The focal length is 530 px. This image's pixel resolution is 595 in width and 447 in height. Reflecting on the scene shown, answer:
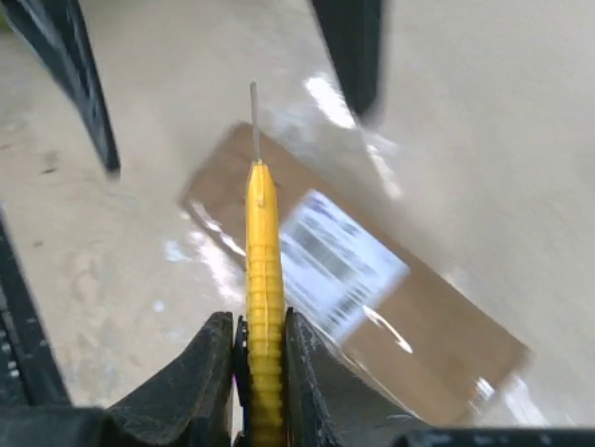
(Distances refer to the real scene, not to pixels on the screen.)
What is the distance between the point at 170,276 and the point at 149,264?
0.023 m

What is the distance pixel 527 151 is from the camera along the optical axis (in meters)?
0.383

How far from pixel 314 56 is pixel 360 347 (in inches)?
9.75

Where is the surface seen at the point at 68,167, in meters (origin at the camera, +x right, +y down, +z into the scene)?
(-0.213, -0.052, 0.480)

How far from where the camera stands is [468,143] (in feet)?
1.294

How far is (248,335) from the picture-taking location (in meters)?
0.126

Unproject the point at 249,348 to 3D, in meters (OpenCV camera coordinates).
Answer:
(-0.012, 0.030, 0.124)

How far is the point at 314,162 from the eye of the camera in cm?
42.0

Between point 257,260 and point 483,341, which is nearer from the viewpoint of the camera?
point 257,260

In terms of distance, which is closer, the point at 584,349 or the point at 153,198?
the point at 584,349

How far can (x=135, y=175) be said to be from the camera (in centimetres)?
45.9

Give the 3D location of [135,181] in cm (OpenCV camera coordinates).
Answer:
(-14.2, -3.7, 45.8)

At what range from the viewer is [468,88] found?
404 millimetres

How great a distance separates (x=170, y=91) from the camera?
0.469 meters

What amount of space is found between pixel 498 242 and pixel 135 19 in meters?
0.377

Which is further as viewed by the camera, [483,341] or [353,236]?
[353,236]

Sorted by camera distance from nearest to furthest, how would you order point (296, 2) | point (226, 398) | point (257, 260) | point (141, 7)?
point (226, 398) → point (257, 260) → point (296, 2) → point (141, 7)

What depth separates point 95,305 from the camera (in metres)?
0.440

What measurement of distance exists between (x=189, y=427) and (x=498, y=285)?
0.335 metres

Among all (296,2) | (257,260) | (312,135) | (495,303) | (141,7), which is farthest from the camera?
(141,7)

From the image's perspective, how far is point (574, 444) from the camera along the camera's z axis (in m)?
0.033

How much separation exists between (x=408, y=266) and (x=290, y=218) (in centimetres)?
7.9
